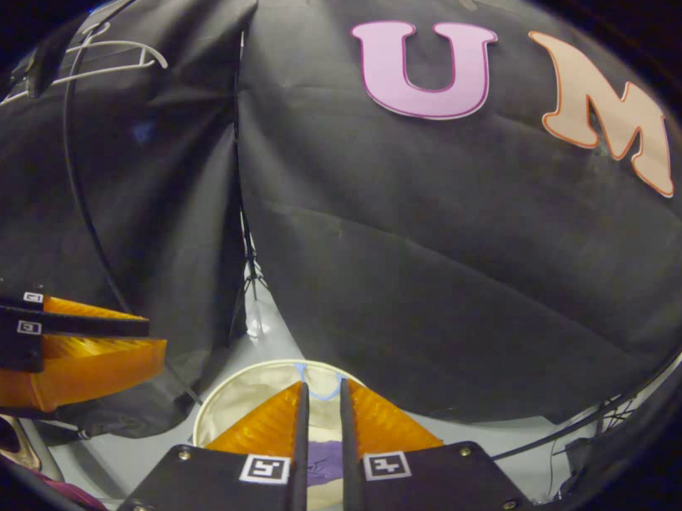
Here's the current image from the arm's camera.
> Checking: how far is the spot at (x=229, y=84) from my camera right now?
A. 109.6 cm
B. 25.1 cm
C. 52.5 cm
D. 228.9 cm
C.
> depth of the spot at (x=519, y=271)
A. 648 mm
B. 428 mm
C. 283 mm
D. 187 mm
B.
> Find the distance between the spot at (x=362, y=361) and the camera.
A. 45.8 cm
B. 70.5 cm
B.
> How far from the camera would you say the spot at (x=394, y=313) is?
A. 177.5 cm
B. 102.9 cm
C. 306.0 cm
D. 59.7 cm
D.
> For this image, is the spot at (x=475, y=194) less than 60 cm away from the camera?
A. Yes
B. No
A.
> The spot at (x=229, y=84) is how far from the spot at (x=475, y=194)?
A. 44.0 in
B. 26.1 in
B.
